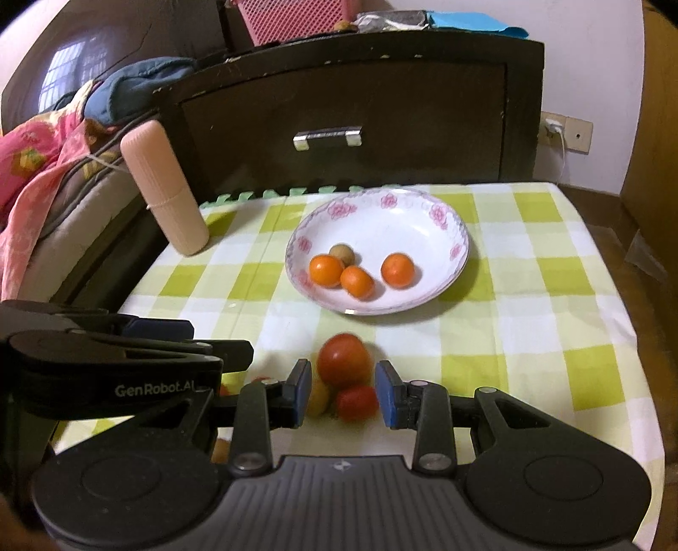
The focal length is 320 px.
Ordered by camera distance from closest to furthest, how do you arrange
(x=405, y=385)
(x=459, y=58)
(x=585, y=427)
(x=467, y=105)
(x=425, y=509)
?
1. (x=425, y=509)
2. (x=405, y=385)
3. (x=585, y=427)
4. (x=459, y=58)
5. (x=467, y=105)

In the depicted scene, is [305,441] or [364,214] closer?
[305,441]

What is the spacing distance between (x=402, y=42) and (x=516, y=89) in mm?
145

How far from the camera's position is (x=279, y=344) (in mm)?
292

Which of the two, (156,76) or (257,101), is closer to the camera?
(257,101)

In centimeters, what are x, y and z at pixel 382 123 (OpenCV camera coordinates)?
(5.2, -21.9, 35.9)

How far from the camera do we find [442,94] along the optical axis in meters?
0.309

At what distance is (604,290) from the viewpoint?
243 mm

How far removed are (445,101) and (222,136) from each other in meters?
0.323

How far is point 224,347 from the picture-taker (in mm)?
167

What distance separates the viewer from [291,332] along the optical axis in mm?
299

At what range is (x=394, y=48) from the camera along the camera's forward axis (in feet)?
0.912

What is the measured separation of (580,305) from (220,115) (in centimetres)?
51.5

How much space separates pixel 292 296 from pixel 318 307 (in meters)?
0.033

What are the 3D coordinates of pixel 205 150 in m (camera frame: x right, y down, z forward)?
(-0.220, -0.234, 0.440)

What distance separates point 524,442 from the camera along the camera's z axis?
5.8 centimetres

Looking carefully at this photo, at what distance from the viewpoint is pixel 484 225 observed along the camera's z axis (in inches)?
13.31

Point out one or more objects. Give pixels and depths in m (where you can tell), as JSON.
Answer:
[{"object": "green-and-white checked tablecloth", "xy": [530, 305], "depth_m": 0.261}, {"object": "ribbed pink cylindrical container", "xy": [163, 187], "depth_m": 0.321}, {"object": "floral-rimmed white bowl", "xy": [441, 254], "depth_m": 0.309}, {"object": "large red tomato", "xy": [344, 359], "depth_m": 0.230}, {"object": "yellowish fruit", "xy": [319, 396]}, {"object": "metal handle", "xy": [327, 137], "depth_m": 0.373}]
